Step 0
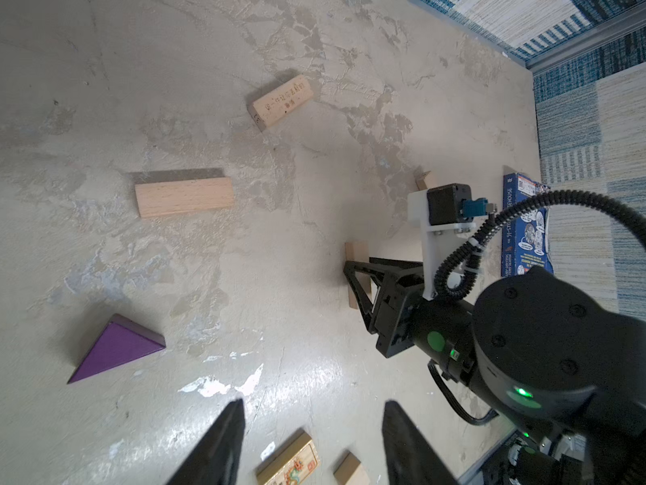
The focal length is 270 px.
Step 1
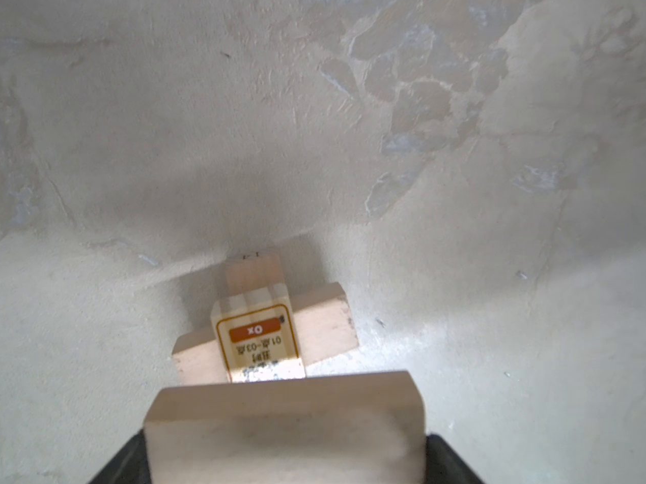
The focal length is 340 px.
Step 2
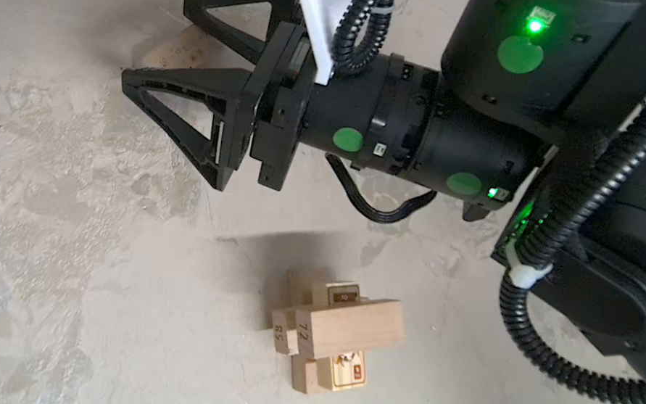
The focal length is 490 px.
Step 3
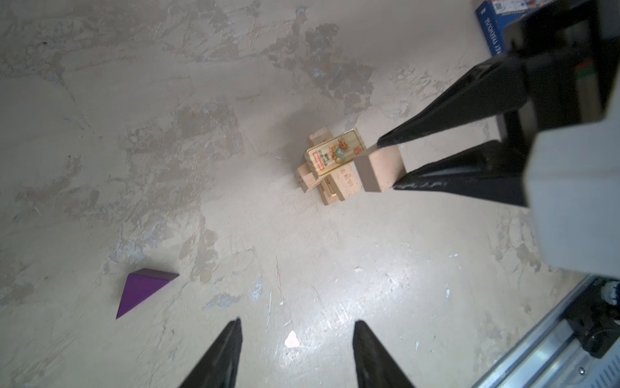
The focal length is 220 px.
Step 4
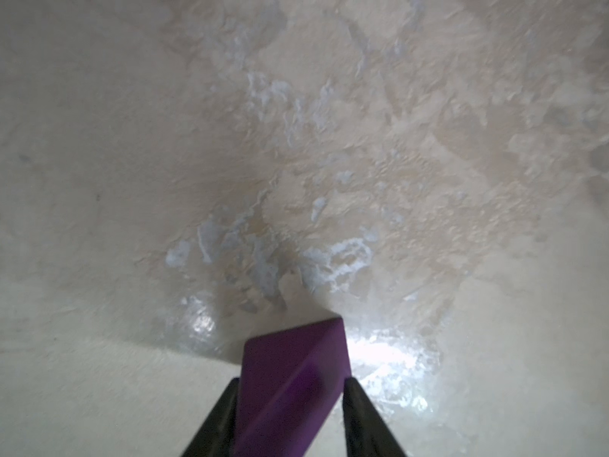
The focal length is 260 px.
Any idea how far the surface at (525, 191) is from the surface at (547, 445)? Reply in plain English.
approx 12.8 cm

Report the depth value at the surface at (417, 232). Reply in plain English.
Roughly 10.4 cm from the viewpoint.

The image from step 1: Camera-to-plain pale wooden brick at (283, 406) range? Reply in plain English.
Estimated at 9.3 cm.

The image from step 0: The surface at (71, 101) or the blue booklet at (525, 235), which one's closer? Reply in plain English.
Going with the surface at (71, 101).

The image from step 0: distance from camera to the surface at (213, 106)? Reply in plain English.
The surface at (213, 106) sits about 25.2 cm away.

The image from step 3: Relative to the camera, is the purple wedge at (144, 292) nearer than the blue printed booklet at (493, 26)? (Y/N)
Y

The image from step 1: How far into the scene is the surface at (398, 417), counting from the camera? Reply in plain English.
9.3 cm or so.

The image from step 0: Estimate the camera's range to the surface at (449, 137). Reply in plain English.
The depth is 46.5 cm.

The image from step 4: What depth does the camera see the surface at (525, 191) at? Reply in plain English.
About 10.6 cm.

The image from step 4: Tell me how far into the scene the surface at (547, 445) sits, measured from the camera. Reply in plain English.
The depth is 14.0 cm.

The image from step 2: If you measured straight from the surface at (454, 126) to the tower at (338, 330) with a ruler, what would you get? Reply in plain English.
Estimated: 13.2 cm.

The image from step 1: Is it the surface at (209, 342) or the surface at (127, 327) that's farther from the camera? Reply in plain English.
That would be the surface at (127, 327).

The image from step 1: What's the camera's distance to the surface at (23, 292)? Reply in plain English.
Maybe 14.5 cm.

